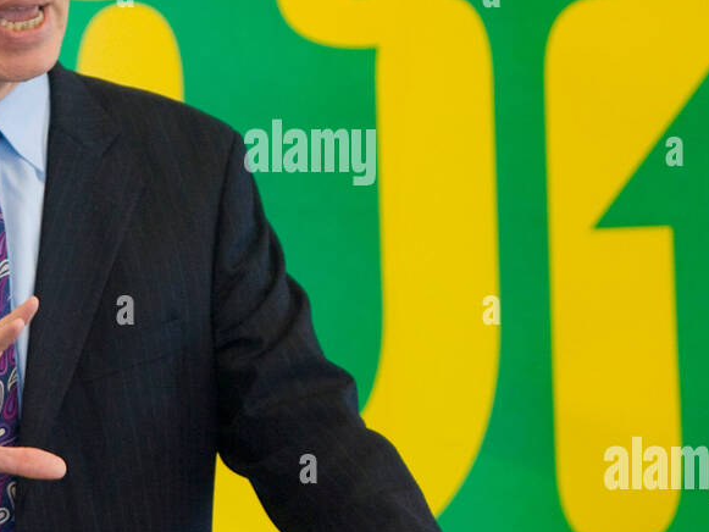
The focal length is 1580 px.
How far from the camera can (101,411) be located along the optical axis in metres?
2.20

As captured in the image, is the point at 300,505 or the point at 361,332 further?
the point at 361,332

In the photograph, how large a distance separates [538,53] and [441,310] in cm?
61

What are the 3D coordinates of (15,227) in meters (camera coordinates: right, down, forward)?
(-0.49, -0.05, 2.24)

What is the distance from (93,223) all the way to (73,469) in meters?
0.35

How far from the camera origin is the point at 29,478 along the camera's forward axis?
2.05m

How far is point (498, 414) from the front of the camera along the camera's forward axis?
348 centimetres

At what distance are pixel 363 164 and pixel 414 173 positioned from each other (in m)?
0.11

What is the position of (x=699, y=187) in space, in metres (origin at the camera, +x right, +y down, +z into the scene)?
(0.77, -0.18, 3.52)

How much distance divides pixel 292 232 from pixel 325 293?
15 centimetres

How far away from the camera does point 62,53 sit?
3.41m

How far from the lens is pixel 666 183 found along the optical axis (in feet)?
11.5

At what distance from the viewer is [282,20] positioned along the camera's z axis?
11.2 feet

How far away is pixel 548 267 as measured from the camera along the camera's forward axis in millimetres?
3487

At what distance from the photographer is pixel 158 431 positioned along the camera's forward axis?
2.24m

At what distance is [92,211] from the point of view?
2.25 metres

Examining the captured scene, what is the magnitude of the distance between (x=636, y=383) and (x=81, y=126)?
162 centimetres

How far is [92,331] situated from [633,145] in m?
1.66

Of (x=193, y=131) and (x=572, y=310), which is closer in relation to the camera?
(x=193, y=131)

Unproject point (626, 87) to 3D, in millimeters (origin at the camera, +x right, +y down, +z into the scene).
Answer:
(601, -396, 3493)
